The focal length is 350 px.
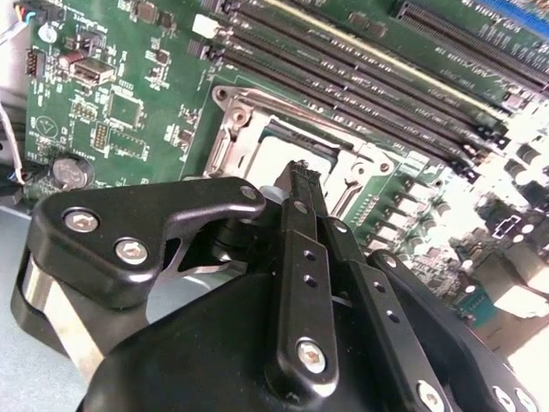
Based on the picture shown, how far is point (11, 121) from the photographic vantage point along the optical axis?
0.21 metres

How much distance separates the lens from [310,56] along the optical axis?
160 millimetres

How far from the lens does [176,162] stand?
7.81 inches

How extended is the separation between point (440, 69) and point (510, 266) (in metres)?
0.12

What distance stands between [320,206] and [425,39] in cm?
9.2

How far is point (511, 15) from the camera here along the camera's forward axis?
0.484 ft

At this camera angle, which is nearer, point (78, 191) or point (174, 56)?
point (78, 191)

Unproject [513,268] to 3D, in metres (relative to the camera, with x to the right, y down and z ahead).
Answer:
(0.138, 0.036, 0.201)

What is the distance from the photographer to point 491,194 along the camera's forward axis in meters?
0.19

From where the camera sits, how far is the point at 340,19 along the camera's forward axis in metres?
0.15

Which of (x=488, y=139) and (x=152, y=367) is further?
(x=488, y=139)

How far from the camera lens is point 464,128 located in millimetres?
172

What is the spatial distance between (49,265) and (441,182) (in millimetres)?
186

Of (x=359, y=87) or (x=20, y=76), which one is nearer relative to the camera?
(x=359, y=87)

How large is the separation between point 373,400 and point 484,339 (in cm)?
20.0

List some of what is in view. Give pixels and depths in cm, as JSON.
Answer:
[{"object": "cover", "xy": [233, 141], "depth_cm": 18.4}, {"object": "cpu", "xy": [295, 143], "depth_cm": 18.0}]

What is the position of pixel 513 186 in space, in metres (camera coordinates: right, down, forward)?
(0.131, -0.011, 0.191)

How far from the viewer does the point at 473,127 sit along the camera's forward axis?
17.1 cm
